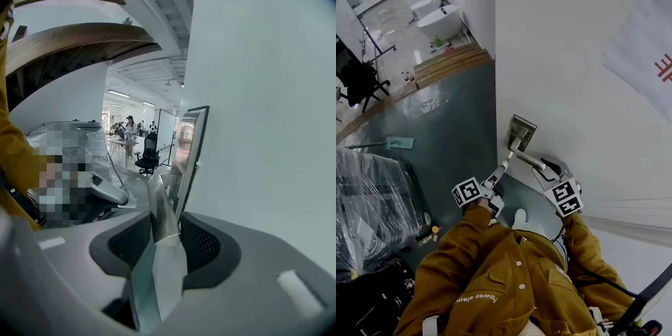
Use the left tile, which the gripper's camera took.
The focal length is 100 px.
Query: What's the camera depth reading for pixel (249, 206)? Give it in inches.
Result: It's 2.7 inches away.
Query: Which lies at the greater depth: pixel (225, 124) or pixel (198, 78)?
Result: Pixel (198, 78) is the farther one.
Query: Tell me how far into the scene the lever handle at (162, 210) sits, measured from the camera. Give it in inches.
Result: 4.2 inches or so.
